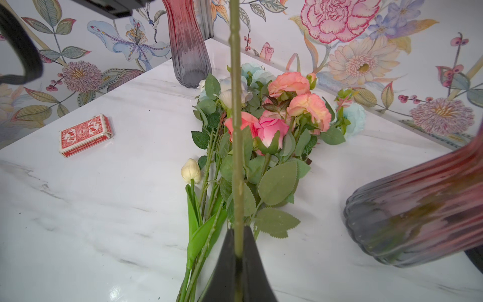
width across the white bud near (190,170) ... 3 centimeters
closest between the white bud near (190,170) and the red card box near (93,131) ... the white bud
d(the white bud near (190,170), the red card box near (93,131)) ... 26 centimeters
